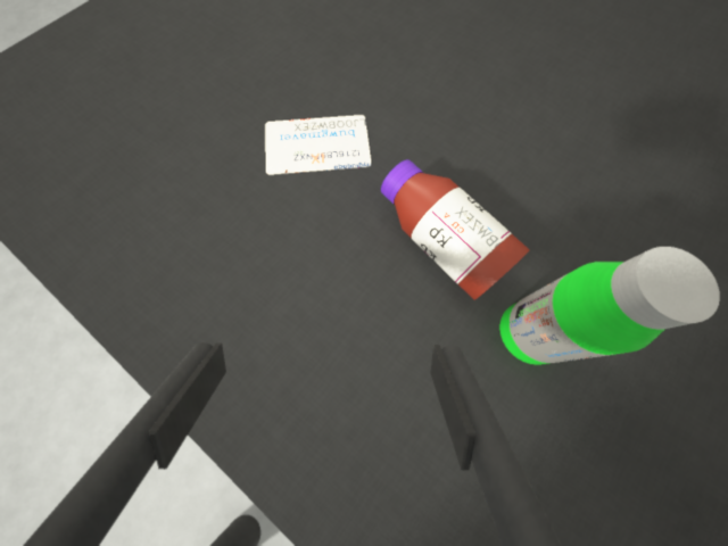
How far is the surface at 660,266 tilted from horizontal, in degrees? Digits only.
0
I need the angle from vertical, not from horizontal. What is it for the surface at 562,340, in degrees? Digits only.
0
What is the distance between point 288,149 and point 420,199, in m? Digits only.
0.131
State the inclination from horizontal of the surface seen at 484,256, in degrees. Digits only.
27
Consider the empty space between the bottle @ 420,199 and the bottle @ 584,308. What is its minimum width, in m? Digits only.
0.020
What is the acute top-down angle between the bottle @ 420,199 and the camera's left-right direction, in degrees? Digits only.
49
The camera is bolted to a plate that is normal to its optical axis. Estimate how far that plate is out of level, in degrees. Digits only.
20
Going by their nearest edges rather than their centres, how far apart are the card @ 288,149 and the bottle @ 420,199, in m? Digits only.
0.034
